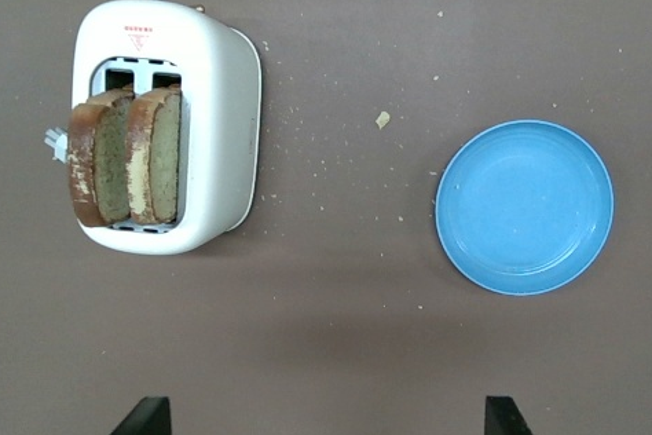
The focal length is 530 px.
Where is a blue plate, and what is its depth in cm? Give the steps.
Position in the image: (526, 193)
Edge pixels: (436, 207), (612, 207)
Apparent size = 612 - 436 = 176 px
True size ≈ 19.7 cm
Distance = focal length × true size / apparent size = 530 × 19.7 / 176 = 59.3 cm
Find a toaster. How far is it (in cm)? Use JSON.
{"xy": [146, 43], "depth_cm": 44.6}
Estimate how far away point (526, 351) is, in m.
0.643
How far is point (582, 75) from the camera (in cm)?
59.2
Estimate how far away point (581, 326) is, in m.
0.636
